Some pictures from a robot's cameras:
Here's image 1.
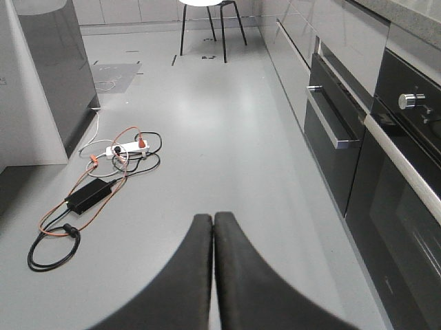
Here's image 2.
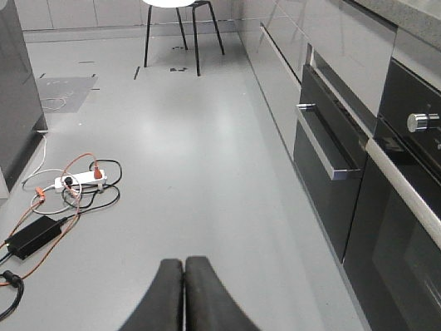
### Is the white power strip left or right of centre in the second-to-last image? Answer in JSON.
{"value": "left"}

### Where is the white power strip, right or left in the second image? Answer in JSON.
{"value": "left"}

